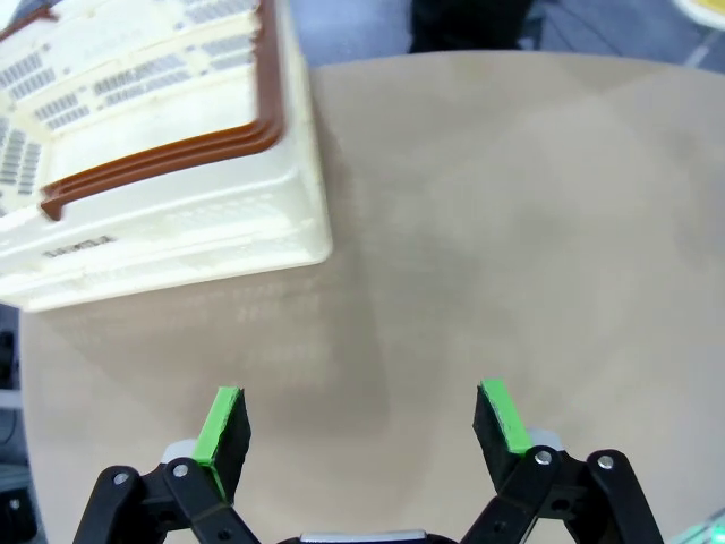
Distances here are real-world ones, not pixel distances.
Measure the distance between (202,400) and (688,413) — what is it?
500 mm

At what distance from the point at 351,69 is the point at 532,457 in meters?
0.45

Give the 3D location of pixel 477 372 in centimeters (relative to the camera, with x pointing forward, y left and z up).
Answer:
(34.9, -10.4, -8.2)

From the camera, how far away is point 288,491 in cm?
33.2

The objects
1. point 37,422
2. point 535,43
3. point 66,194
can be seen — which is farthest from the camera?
point 535,43

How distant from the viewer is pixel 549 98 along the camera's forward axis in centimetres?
41.6

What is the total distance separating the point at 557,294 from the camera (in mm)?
362

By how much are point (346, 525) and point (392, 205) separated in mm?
301

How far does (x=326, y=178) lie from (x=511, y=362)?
9.80 inches

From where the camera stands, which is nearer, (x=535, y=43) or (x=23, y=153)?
(x=23, y=153)

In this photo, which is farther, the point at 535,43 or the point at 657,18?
the point at 657,18

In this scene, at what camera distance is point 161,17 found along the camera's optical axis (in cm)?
31.3

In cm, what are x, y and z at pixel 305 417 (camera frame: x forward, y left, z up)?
(34.7, 4.9, -12.1)

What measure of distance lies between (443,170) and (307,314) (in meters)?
0.19

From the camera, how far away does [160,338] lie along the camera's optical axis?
0.37 meters

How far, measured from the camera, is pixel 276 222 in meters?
0.28

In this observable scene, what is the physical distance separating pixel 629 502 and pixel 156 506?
0.376ft

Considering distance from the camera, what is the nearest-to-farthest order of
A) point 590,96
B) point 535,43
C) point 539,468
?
point 539,468
point 590,96
point 535,43

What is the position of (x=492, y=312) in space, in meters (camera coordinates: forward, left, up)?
(0.361, -0.120, -0.029)

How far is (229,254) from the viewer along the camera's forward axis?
0.32m

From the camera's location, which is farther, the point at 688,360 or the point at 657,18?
the point at 657,18

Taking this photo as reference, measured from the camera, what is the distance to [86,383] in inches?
14.22

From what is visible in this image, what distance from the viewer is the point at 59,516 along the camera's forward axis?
1.069ft
